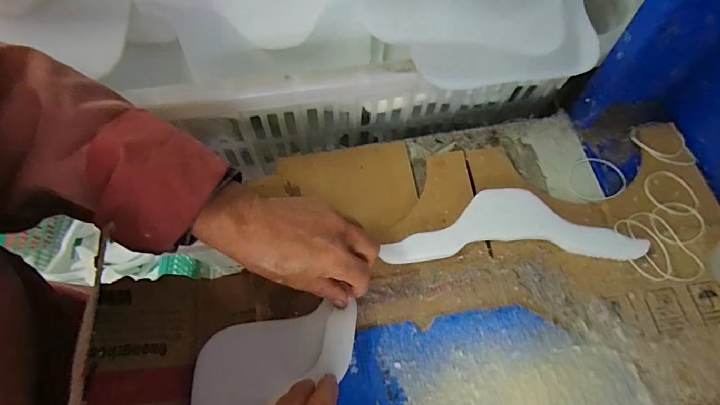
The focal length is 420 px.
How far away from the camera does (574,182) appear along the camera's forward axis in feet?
1.498

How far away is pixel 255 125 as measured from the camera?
1.586ft

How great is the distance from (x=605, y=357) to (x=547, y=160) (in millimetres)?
214

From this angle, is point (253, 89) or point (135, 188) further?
point (253, 89)

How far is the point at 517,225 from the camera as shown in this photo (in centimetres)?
41.2

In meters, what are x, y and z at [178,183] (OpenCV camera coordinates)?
(-0.132, -0.014, 0.301)

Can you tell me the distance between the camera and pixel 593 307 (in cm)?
39.6

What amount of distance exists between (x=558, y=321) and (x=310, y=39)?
379 millimetres

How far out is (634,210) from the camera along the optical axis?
43.2 cm

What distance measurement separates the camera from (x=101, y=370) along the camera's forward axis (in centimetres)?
36.2

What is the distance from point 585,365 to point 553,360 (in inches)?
1.05

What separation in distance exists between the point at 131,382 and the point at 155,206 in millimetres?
180

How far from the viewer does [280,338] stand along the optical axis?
0.387m

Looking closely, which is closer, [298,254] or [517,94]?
[298,254]

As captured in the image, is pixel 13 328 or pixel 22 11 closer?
pixel 13 328

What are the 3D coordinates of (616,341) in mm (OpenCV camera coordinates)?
(234, 127, 379)

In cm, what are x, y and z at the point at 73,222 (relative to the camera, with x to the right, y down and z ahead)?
(-73.8, 5.2, 106.7)

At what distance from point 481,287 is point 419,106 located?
0.774 ft

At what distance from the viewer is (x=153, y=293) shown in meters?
0.407

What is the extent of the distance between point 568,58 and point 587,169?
13.7cm

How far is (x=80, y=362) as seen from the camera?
0.241m

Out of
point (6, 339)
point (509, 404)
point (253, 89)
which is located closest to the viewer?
point (6, 339)

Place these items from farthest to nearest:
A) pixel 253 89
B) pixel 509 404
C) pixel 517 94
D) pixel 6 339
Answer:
pixel 517 94
pixel 253 89
pixel 509 404
pixel 6 339
